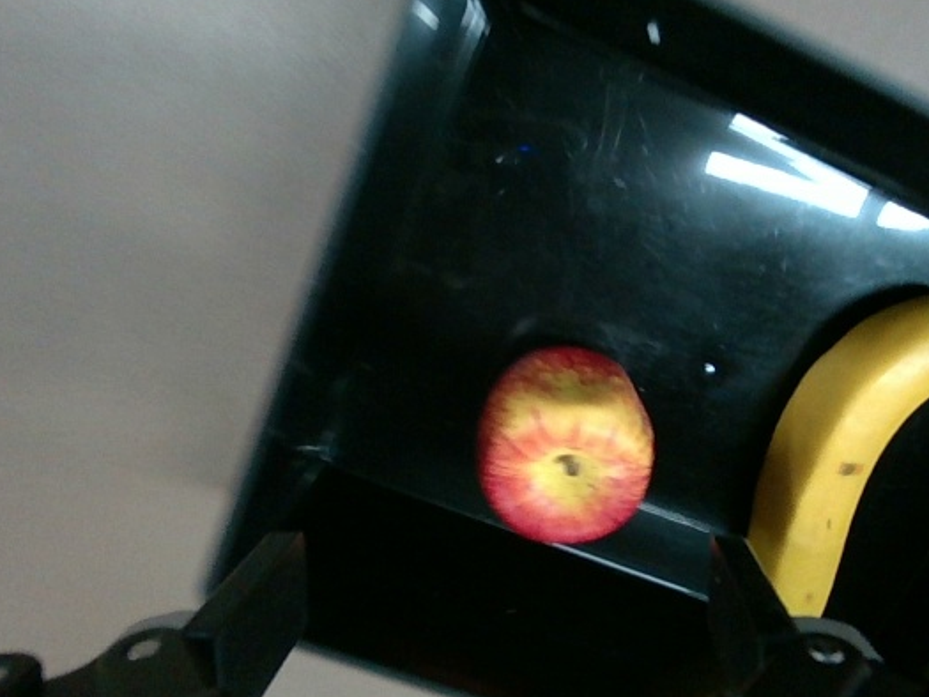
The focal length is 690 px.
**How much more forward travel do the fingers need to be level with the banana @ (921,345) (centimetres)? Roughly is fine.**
Approximately 12 centimetres.

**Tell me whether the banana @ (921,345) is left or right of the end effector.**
Right.

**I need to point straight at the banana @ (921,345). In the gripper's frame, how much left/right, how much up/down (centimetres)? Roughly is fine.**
16 centimetres to the right and 4 centimetres up.

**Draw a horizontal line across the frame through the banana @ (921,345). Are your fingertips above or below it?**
Below.

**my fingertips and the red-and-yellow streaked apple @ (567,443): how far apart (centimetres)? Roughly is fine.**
Approximately 9 centimetres.

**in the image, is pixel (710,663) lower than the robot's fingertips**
Yes.

